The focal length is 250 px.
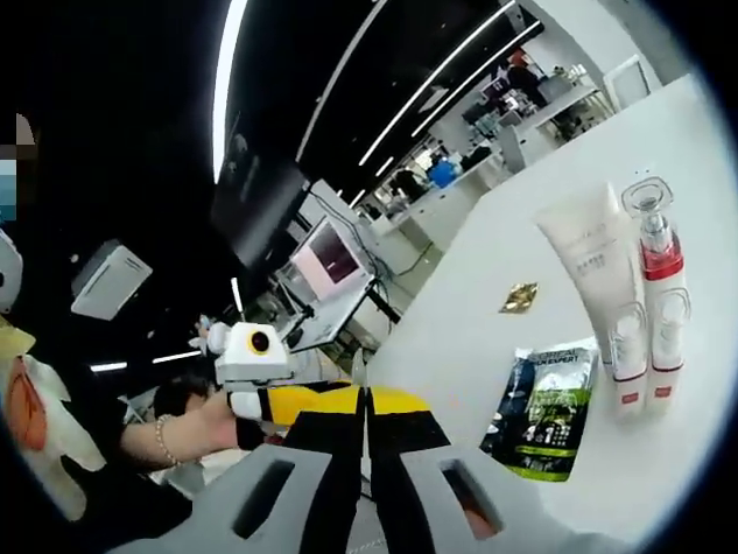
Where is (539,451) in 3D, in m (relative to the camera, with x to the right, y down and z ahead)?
(0.160, 0.163, 0.144)

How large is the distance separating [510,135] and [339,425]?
224.1cm

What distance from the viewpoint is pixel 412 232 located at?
3.881m

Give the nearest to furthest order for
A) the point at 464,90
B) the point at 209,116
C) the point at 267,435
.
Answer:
the point at 267,435
the point at 209,116
the point at 464,90

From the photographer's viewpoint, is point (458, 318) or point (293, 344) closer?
point (458, 318)

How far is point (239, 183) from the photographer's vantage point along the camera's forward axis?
698 mm

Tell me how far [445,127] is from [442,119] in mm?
208

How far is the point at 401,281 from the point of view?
3.768 meters

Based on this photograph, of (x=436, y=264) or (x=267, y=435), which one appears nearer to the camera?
(x=267, y=435)

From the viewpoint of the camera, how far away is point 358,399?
97mm

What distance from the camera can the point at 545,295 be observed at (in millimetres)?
311

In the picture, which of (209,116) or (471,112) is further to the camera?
(471,112)

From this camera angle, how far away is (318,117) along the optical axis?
9.386ft

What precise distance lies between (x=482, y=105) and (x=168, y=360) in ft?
27.403

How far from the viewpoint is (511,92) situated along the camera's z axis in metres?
2.989

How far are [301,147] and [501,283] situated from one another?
3.759 metres

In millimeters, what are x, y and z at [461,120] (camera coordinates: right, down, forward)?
(2008, -3397, 4315)

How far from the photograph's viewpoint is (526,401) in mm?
205

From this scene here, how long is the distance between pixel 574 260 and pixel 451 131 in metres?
5.772

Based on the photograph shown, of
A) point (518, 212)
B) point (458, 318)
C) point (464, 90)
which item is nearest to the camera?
point (458, 318)

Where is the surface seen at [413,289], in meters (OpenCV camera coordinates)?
(0.555, 0.160, 3.066)

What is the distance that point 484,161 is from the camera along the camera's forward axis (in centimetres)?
212.5

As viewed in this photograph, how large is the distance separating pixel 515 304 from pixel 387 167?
544.0 cm
